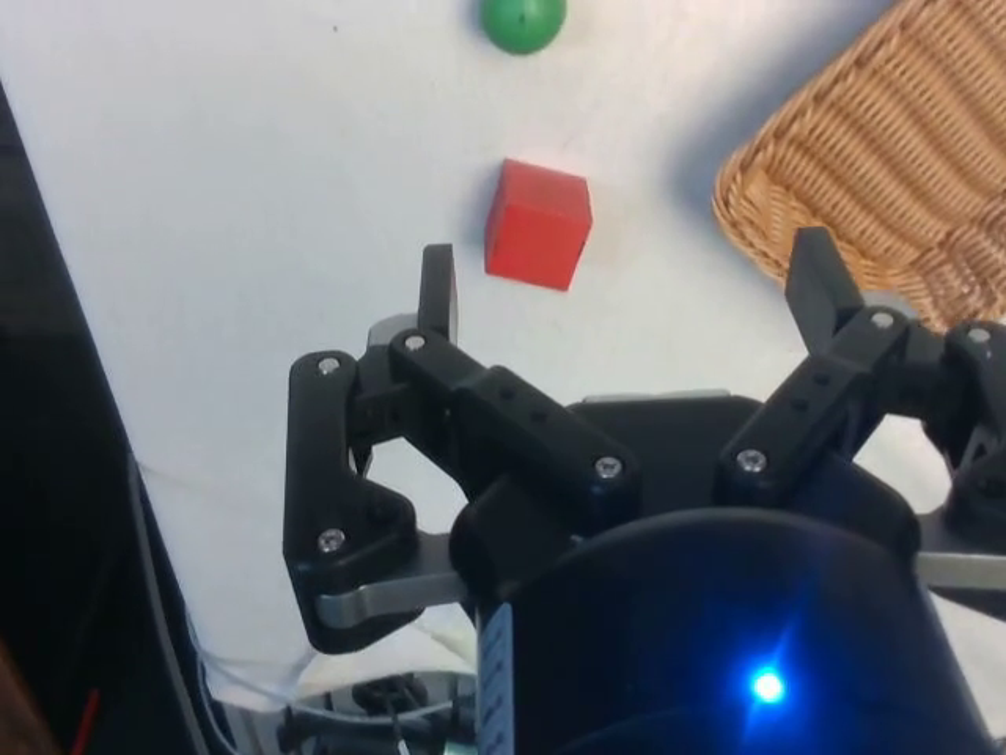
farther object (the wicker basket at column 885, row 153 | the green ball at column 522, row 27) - the wicker basket
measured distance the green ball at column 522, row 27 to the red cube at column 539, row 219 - 9.9 cm
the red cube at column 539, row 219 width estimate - 5.4 cm
